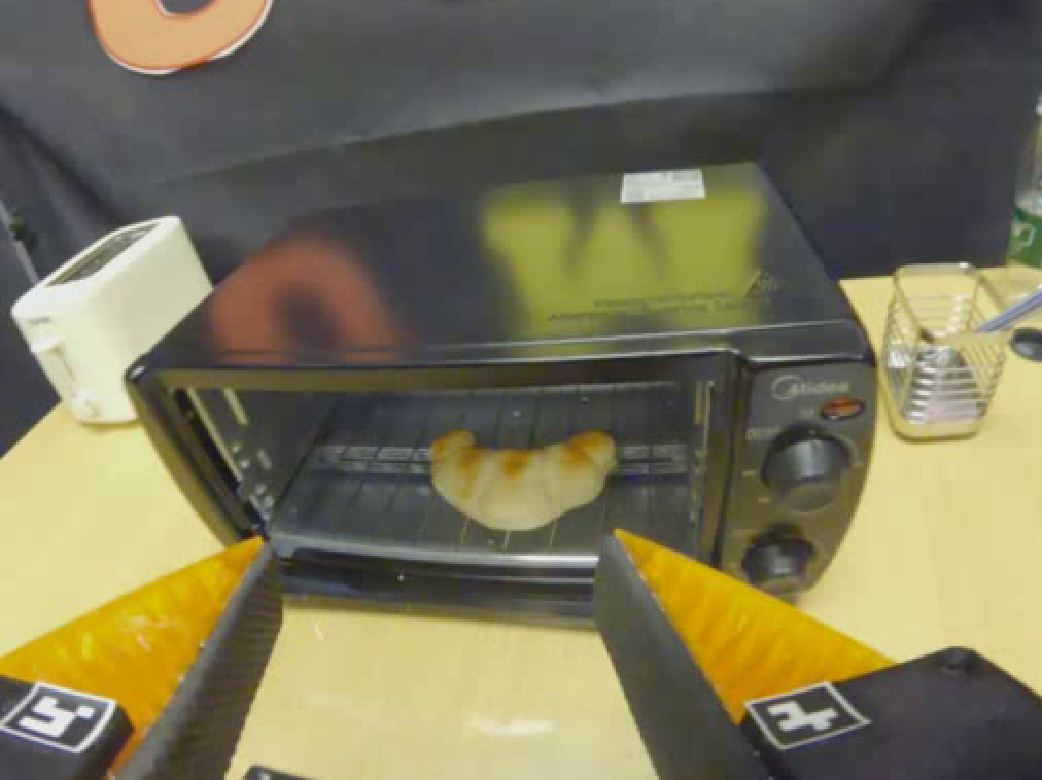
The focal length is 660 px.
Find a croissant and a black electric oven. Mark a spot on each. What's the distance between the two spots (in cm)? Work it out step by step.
Croissant: pixel (524, 472), depth ≈ 33.4 cm
Black electric oven: pixel (550, 307), depth ≈ 26.1 cm
Offset across the image ≈ 10.0 cm
Depth offset = 33.4 − 26.1 = 7.3 cm
Total distance = √(offset across the image² + depth offset²) = √(10.0² + 7.3²) = 12.4 cm
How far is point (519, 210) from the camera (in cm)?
38.5
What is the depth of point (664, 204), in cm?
35.0
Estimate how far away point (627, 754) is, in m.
0.217
